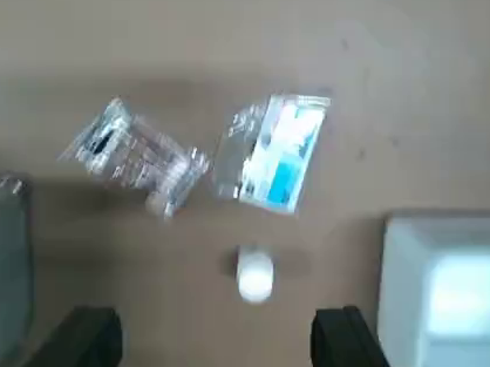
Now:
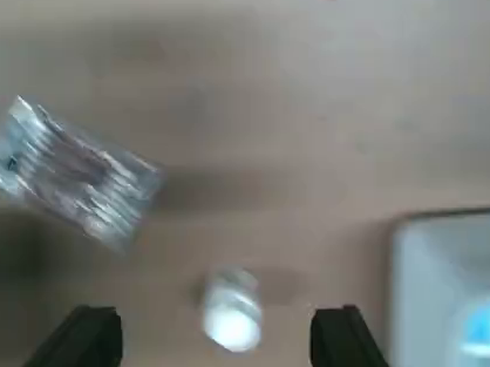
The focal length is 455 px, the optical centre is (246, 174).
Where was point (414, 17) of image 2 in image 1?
[404, 64]
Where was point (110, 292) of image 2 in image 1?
[155, 253]
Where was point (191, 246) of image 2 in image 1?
[226, 223]
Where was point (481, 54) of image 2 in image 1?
[450, 95]
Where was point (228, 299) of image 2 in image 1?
[252, 263]
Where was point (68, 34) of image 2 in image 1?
[156, 54]
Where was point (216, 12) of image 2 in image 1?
[264, 48]
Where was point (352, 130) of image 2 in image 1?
[355, 142]
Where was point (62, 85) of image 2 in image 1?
[146, 90]
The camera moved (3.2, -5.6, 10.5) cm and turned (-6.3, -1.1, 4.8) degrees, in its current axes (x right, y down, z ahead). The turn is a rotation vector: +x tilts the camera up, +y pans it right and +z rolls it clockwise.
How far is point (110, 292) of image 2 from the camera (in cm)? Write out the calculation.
In image 1: (155, 253)
Lens distortion: small
With the camera's turn undone = (155, 253) rotated by (6.3, 1.1, -4.8) degrees = (170, 209)
Parallax in y = 209 − 292 = -83 px
Pixels from centre = 209 − 174 = 35 px
Depth = (focal length × move down − pixels from centre × move ahead) / parallax = (455 × (-5.6) − 35 × 10.5) / (-83) = (-2548 − 367.5) / (-83) = -2915.5 / (-83) = 35.1 cm
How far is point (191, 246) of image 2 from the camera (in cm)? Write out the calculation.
In image 1: (226, 223)
Lens distortion: small
With the camera's turn undone = (226, 223) rotated by (6.3, 1.1, -4.8) degrees = (237, 174)
Parallax in y = 174 − 246 = -72 px
Pixels from centre = 174 − 174 = 0 px
Depth = (focal length × move down − pixels from centre × move ahead) / parallax = (455 × (-5.6) − 0 × 10.5) / (-72) = (-2548 − 0) / (-72) = -2548 / (-72) = 35.4 cm
